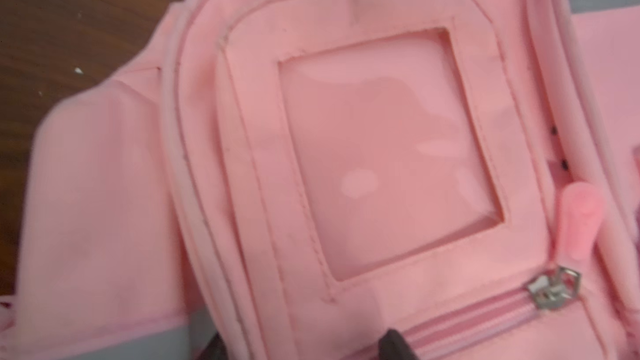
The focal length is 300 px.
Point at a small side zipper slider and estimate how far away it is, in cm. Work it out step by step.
Position in the image: (555, 288)
Opposite edges: (545, 309), (591, 184)
Size in the image = sqrt((591 - 545)**2 + (309 - 184)**2) = 133 px
True size ~ 4.7 cm
Depth = focal length * true size / size in the image = 300 * 4.7 / 133 = 10.6 cm
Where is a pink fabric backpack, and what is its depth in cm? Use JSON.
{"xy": [410, 106], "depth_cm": 11.3}
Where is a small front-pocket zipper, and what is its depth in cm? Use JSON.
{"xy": [578, 224], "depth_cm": 10.9}
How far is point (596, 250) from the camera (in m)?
0.11
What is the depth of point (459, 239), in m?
0.11
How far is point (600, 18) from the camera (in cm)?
13.0
